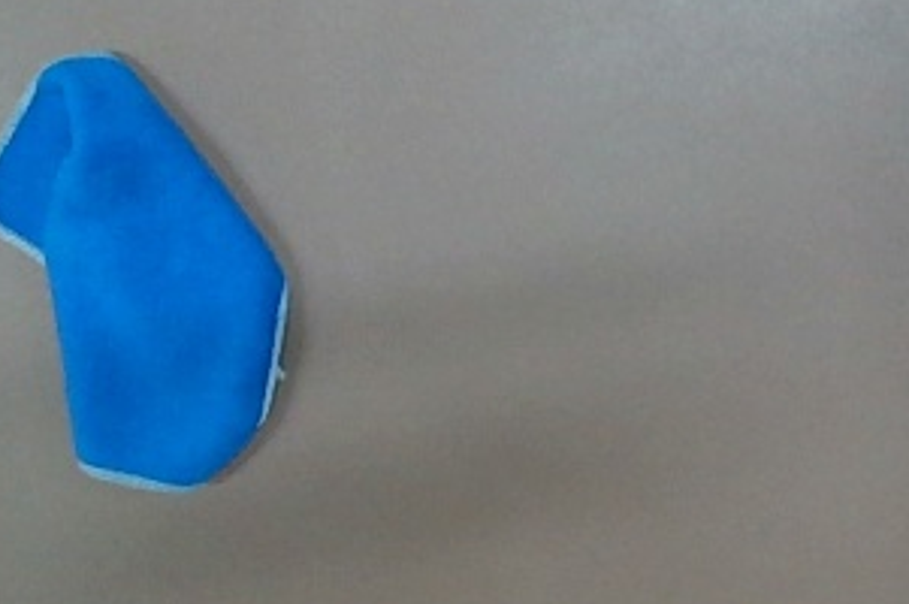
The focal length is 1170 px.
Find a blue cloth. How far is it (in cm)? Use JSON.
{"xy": [167, 288], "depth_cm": 62.4}
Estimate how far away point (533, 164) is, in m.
0.623
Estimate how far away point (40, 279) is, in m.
0.642
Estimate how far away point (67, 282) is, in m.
0.621
